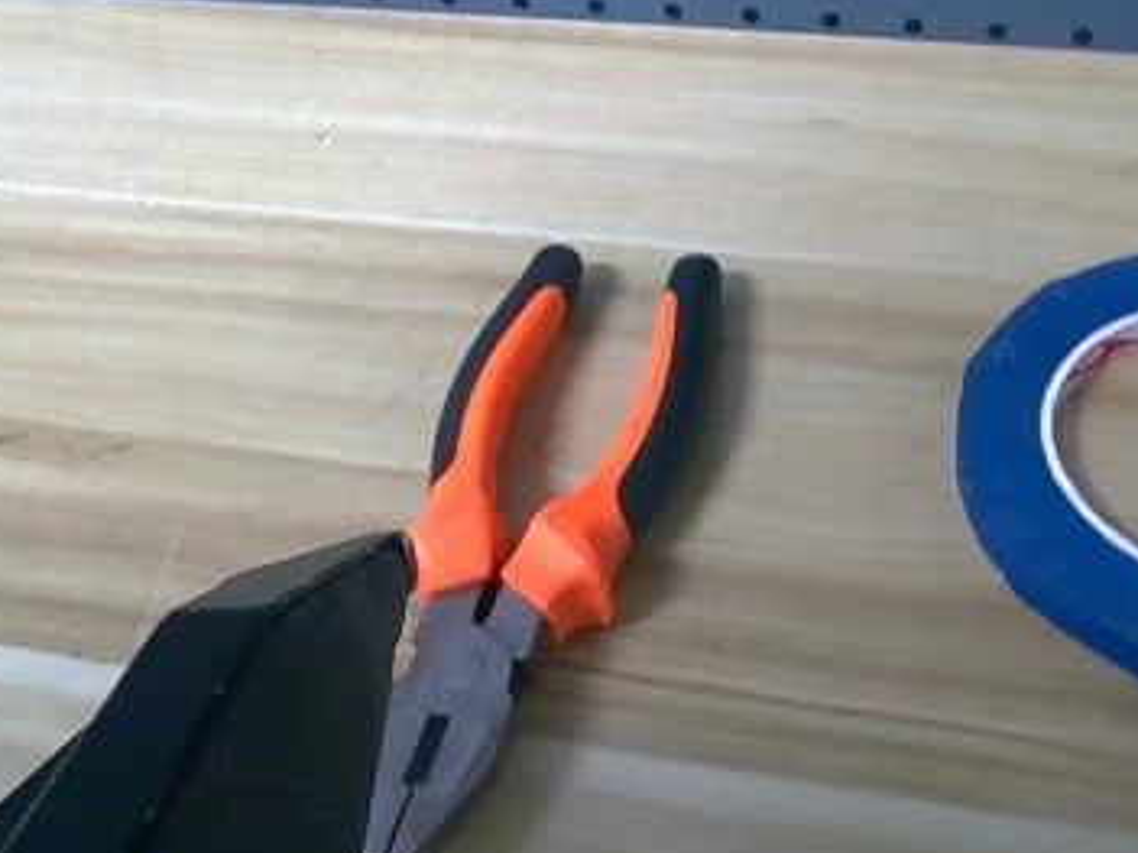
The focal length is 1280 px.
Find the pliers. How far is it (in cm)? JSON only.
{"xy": [500, 608], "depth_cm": 22.4}
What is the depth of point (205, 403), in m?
0.279
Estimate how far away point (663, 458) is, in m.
0.248
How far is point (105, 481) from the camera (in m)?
0.266
